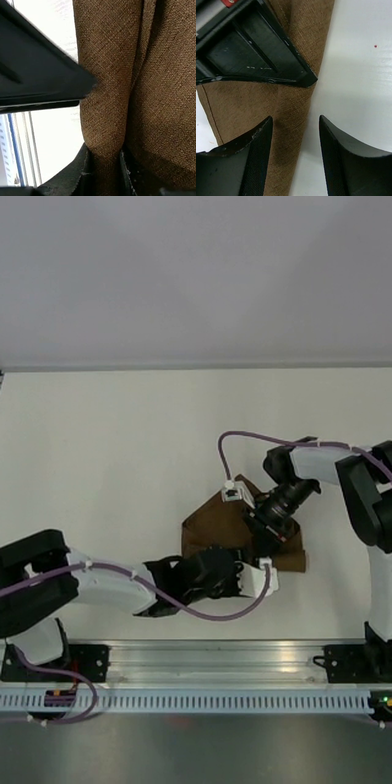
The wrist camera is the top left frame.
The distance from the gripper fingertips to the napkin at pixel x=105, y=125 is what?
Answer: Roughly 1.3 in.
